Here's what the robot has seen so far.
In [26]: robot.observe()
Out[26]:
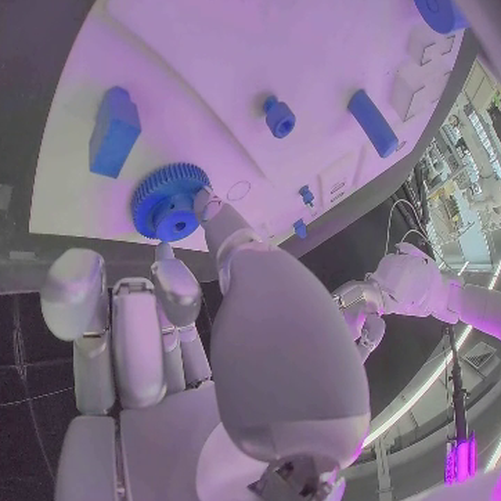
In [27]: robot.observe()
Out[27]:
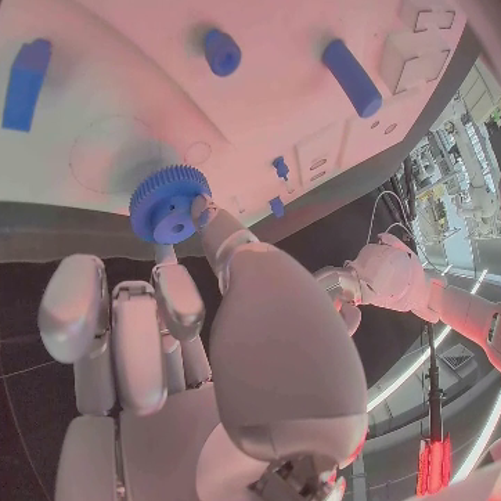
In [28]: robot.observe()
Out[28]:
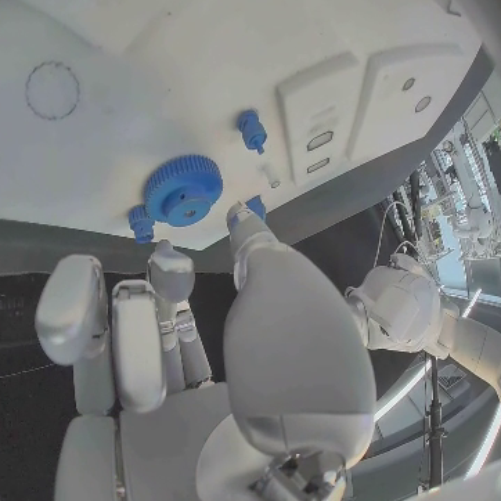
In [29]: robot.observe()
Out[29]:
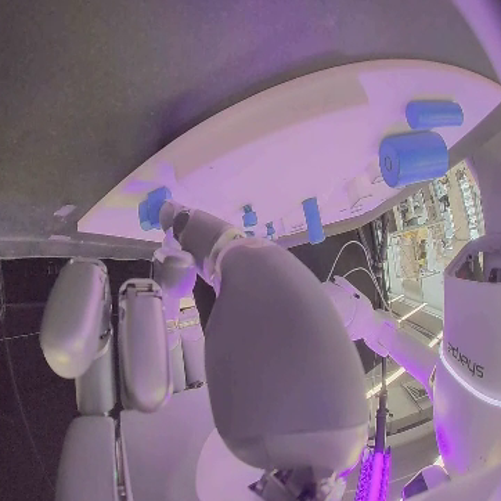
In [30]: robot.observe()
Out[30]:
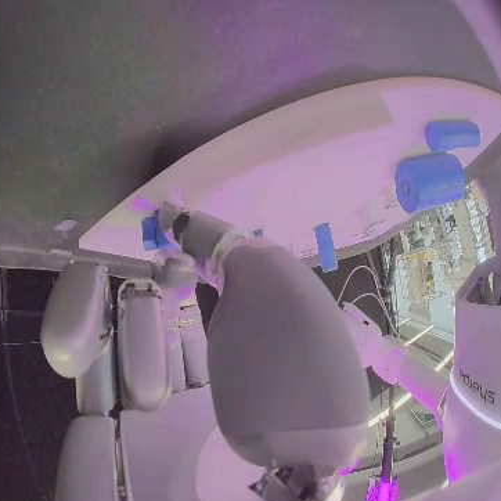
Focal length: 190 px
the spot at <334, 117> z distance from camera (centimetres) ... 7.8
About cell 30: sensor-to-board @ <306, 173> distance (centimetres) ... 9.9
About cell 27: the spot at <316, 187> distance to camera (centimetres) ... 34.9
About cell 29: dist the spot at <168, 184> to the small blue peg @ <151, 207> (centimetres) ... 1.8
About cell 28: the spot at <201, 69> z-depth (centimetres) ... 6.8
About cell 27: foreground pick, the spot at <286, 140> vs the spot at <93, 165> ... spot at <93, 165>
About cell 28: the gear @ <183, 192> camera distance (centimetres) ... 11.6
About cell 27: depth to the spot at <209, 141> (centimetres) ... 13.5
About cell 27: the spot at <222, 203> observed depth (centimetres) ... 23.6
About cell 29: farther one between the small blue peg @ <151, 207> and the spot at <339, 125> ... small blue peg @ <151, 207>
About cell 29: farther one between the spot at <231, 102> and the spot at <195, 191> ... spot at <195, 191>
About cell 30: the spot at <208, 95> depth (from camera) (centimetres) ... 6.9
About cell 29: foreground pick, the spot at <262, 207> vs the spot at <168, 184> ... spot at <168, 184>
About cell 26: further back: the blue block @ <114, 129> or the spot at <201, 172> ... spot at <201, 172>
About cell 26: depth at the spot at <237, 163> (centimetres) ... 13.6
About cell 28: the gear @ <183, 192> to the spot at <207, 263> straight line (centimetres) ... 29.6
